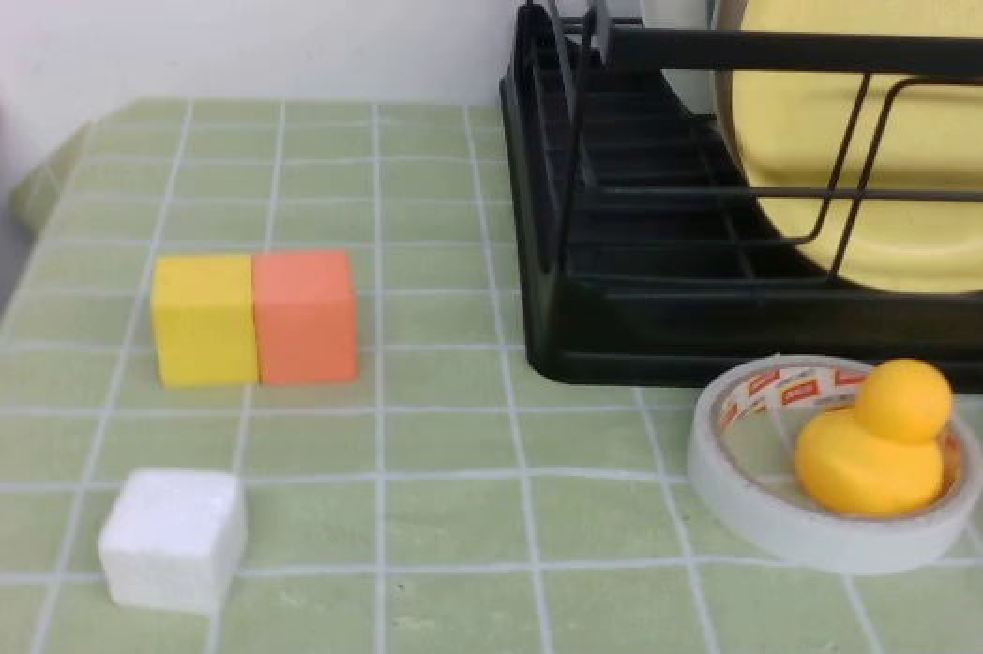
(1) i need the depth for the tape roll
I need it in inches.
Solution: 12.7
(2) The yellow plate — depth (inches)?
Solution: 15.6
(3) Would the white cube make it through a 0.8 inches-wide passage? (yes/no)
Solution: No.
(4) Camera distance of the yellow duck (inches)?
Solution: 13.1
